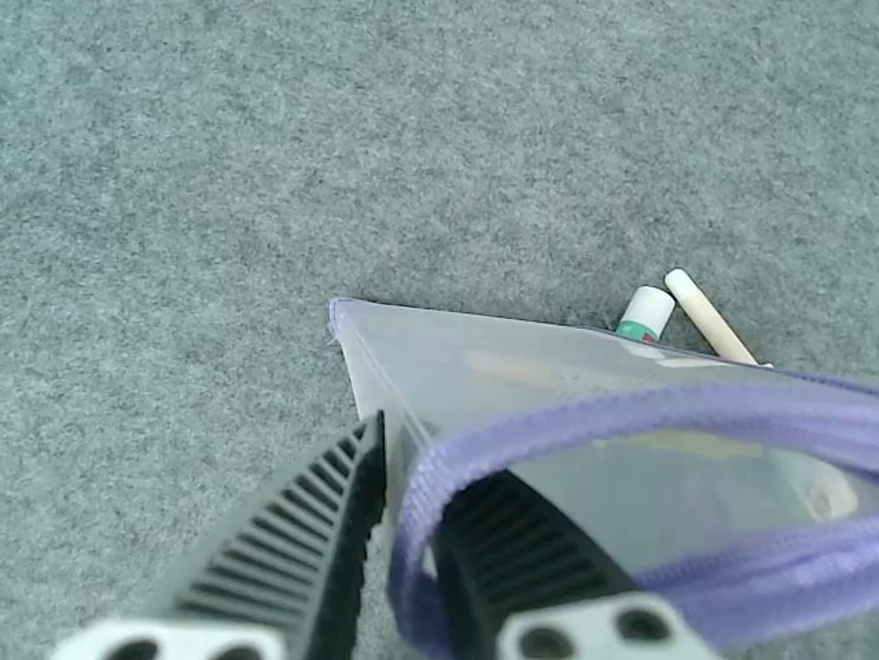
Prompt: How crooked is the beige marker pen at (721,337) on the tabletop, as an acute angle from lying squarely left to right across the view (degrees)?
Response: 56 degrees

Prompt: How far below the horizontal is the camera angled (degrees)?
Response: 76 degrees

